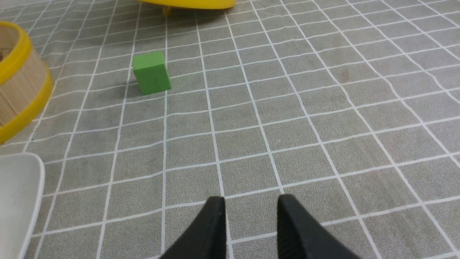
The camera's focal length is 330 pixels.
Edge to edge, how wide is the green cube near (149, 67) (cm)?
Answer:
3.6
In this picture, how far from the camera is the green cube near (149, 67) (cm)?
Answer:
37.5
